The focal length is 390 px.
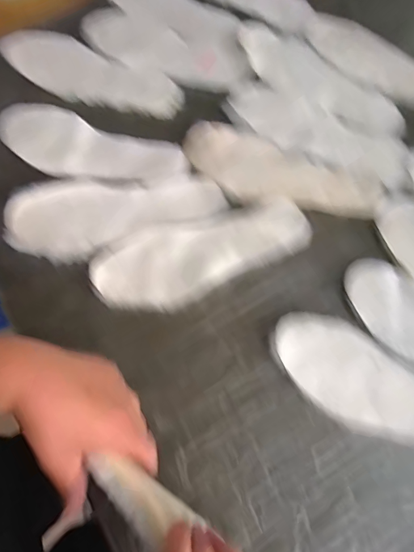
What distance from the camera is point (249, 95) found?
544 mm

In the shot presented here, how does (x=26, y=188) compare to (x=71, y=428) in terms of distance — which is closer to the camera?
(x=71, y=428)

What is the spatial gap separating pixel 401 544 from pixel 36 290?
0.46 metres

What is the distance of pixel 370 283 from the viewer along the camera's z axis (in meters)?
0.46

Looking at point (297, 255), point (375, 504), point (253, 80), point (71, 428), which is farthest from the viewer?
point (253, 80)

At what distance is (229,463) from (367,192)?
0.36 meters

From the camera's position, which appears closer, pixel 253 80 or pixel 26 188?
pixel 26 188

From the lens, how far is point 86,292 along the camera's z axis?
18.16 inches

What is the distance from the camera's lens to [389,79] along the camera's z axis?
548 mm

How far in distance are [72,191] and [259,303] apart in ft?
0.91

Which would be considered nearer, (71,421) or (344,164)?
(71,421)

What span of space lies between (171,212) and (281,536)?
36.3 centimetres

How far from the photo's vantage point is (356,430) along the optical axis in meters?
0.41

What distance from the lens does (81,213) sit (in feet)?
1.59

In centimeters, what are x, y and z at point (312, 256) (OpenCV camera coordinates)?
(12.9, -2.4, 47.7)

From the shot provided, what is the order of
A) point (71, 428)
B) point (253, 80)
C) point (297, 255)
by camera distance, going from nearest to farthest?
point (71, 428), point (297, 255), point (253, 80)

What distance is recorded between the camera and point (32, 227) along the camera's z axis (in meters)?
0.48

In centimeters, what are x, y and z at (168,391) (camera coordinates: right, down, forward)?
(-4.2, 12.4, 42.9)

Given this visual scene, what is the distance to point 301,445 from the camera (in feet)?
1.36

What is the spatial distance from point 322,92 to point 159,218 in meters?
0.30

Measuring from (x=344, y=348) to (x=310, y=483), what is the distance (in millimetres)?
141

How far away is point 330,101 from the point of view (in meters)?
0.54

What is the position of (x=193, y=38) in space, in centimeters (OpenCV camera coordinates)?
(-2.1, -35.5, 56.9)
